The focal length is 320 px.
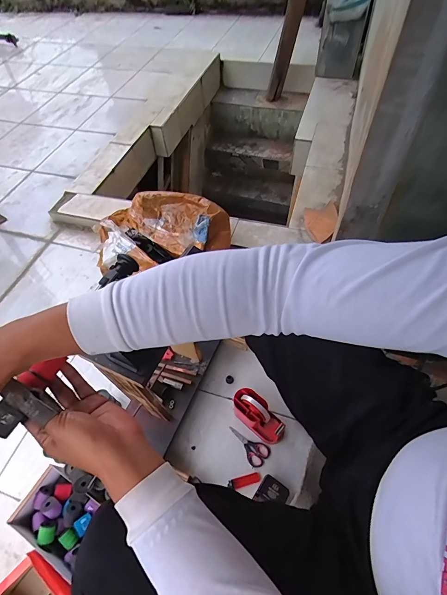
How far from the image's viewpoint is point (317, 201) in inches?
51.77

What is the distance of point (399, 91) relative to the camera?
545 millimetres

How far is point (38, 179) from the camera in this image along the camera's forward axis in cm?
158.7

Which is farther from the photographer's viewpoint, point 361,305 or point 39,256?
point 39,256

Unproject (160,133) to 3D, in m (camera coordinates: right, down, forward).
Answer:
(-0.344, -0.900, 1.751)

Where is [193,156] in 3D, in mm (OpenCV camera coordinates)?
(-207, -980, 2212)

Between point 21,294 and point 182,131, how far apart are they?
1.354 m

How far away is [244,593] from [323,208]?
1.250 meters

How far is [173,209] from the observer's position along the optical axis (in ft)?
3.615

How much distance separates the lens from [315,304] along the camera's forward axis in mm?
273

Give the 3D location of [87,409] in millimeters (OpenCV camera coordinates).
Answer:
(-172, 142, 405)

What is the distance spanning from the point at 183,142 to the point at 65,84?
3.450 ft

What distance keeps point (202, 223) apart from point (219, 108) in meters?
1.742

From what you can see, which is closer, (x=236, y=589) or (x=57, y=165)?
(x=236, y=589)

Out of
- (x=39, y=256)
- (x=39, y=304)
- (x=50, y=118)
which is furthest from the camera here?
(x=50, y=118)

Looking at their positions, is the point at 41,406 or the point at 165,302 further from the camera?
the point at 41,406

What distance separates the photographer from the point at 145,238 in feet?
3.774

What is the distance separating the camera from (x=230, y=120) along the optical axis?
7.829 feet

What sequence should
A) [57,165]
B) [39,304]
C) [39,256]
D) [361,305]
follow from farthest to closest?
1. [57,165]
2. [39,256]
3. [39,304]
4. [361,305]

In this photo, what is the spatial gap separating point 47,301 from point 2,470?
551mm

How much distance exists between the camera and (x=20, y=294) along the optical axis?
46.57 inches

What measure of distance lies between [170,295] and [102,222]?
3.159 ft

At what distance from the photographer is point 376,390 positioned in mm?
504
